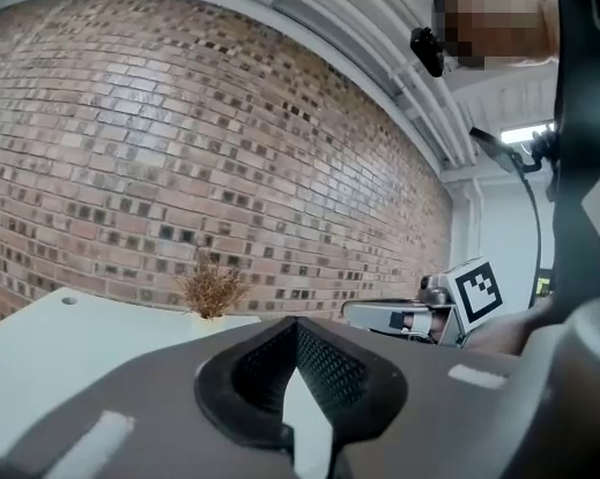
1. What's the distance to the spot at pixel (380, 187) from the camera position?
116.7cm or so.
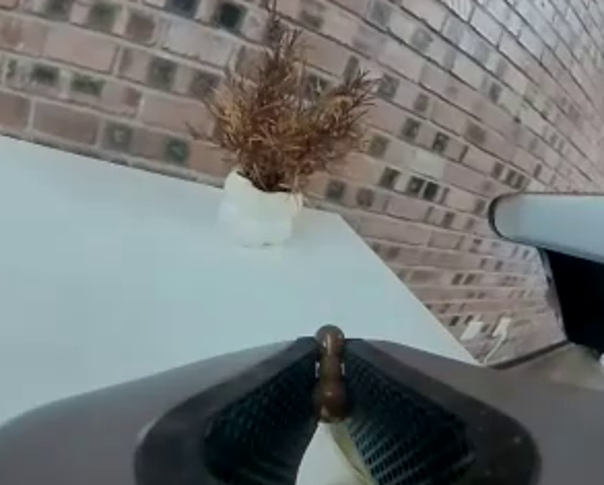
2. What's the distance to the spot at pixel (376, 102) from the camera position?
56.5cm or so.
